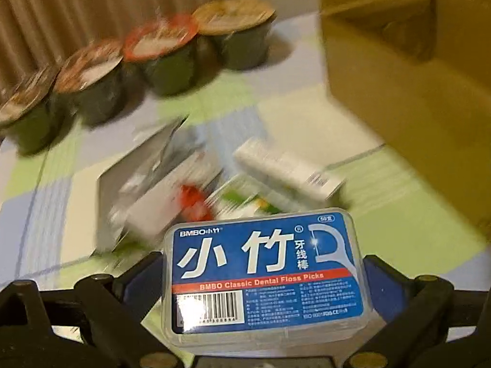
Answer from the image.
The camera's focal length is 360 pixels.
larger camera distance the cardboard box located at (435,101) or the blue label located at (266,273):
The cardboard box.
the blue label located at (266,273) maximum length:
7.2 cm.
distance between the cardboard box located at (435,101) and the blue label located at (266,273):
22.5 cm.
